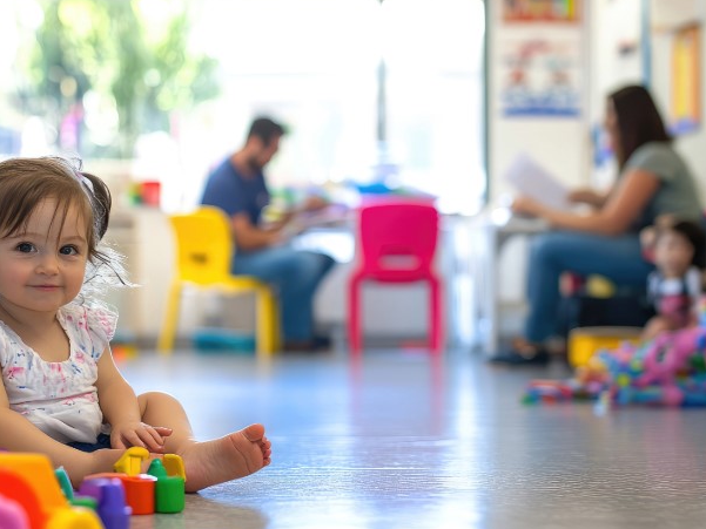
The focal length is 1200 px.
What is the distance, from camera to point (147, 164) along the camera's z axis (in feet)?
21.9

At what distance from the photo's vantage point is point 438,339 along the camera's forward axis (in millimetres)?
5598

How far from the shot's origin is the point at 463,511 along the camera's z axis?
140cm

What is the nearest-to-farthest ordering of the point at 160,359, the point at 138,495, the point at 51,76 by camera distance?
the point at 138,495 → the point at 160,359 → the point at 51,76

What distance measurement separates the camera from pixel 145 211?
20.5 feet

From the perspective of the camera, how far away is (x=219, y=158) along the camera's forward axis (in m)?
6.88

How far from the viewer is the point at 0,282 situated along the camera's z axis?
4.90ft

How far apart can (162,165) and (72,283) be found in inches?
208

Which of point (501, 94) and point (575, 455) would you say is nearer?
point (575, 455)

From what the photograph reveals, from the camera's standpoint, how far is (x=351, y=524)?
1.32 m

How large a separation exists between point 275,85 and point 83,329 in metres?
5.27

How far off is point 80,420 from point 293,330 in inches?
154

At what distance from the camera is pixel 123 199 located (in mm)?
6369

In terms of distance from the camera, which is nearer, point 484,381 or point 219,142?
point 484,381

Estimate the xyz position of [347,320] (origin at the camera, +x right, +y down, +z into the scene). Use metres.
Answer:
(-0.03, 0.30, 6.47)

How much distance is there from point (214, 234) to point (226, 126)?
168 centimetres

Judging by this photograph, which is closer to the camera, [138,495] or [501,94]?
[138,495]

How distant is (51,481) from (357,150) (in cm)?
573

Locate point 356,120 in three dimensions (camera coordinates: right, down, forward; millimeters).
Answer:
(20, -814, 6753)

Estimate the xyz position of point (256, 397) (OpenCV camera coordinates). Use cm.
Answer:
(-25, 34, 311)

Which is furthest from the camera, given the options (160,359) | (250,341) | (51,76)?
(51,76)

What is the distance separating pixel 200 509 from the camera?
1.42 metres

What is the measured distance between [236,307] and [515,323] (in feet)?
5.06
